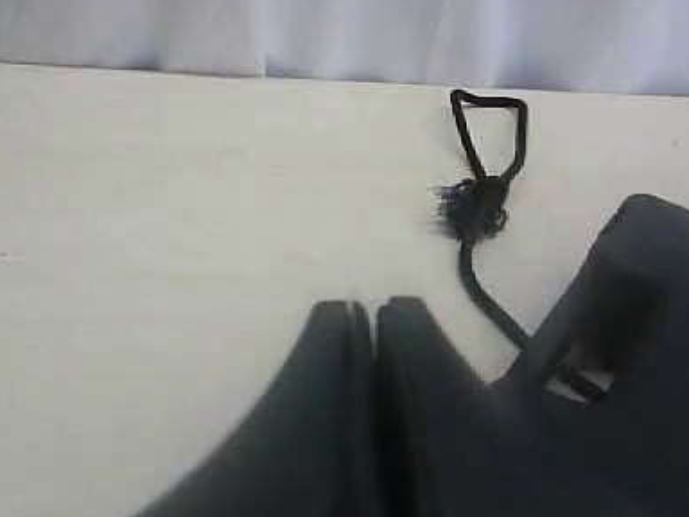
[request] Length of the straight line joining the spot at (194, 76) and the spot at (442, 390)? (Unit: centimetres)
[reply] It's about 60.4 cm.
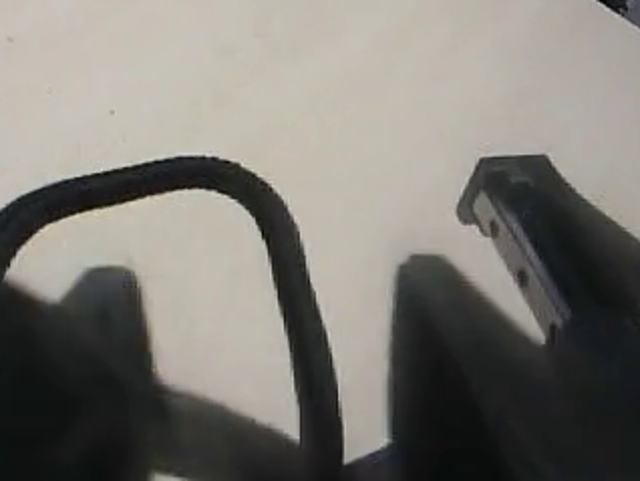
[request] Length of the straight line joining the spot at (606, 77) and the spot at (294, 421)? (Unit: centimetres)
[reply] It's about 45.5 cm.
